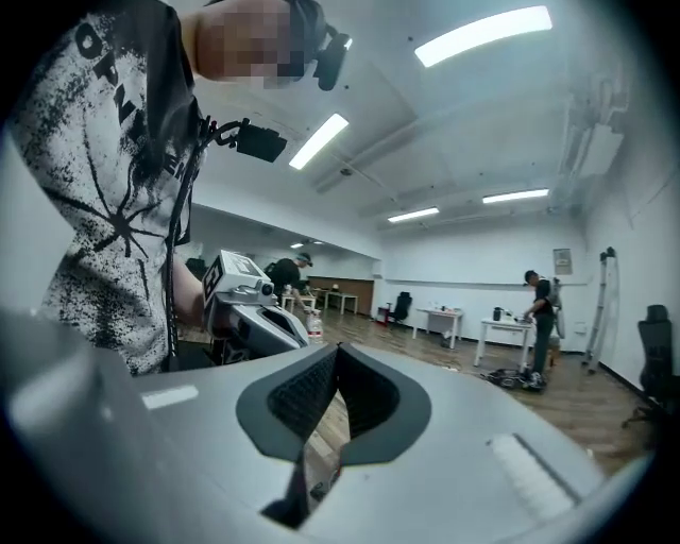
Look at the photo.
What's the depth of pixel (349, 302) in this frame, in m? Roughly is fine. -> Its depth is about 7.75 m.
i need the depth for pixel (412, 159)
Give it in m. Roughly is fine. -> 2.89 m, roughly.
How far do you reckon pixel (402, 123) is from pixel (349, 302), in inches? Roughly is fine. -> 278 in or so.
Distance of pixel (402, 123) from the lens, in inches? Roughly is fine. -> 86 in from the camera.
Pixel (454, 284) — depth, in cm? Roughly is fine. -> Maybe 485 cm.
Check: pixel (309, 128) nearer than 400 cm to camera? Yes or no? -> Yes
